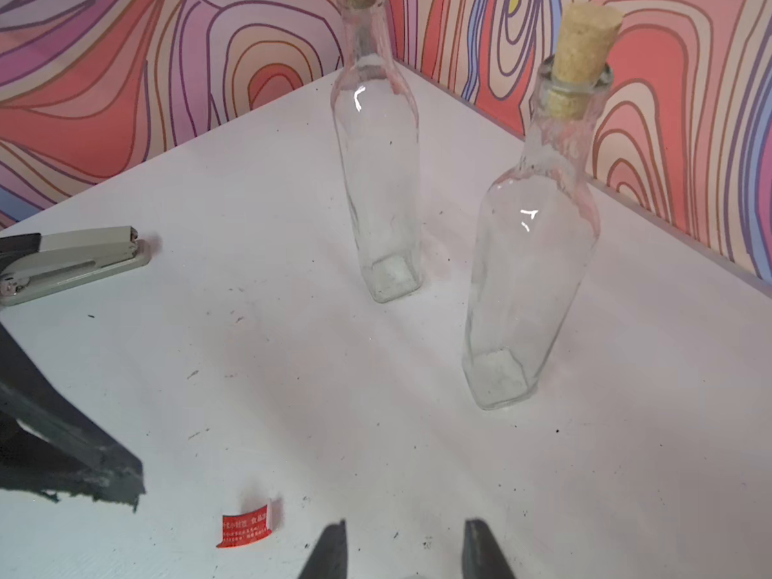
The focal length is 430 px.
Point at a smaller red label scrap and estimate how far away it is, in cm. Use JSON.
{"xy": [247, 527], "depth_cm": 32.6}
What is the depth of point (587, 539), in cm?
31.7
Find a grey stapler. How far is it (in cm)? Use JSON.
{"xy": [32, 263], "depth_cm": 43.9}
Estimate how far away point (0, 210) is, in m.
0.546
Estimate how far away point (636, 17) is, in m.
0.437
